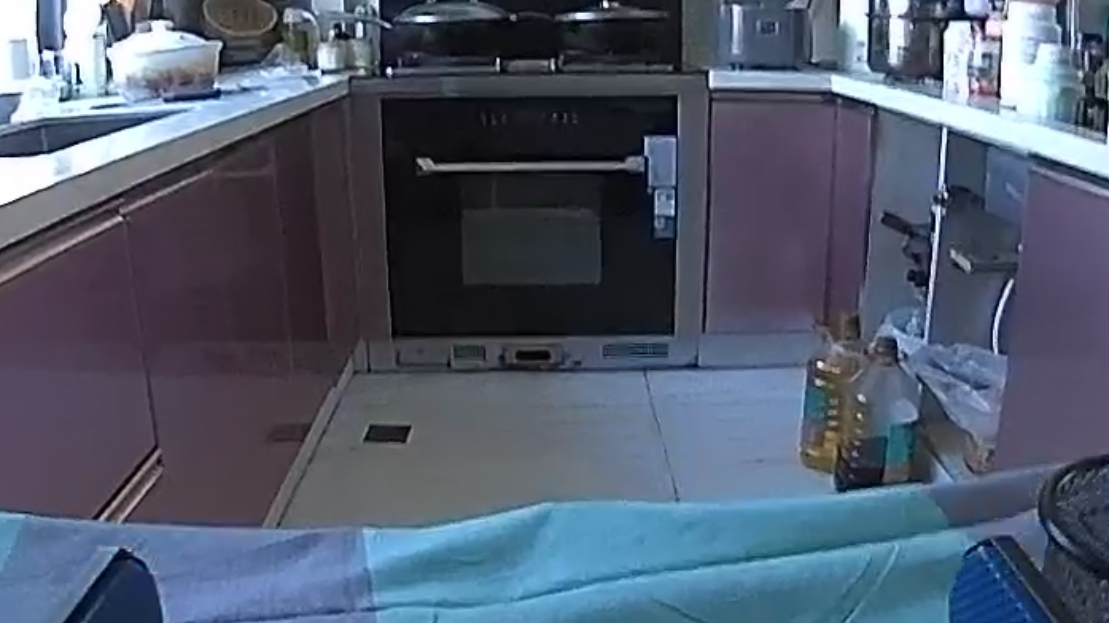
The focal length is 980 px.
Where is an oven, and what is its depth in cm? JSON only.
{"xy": [544, 205], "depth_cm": 242.3}
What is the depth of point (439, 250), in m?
2.446
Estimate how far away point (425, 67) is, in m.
2.438
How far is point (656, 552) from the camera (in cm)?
36.4
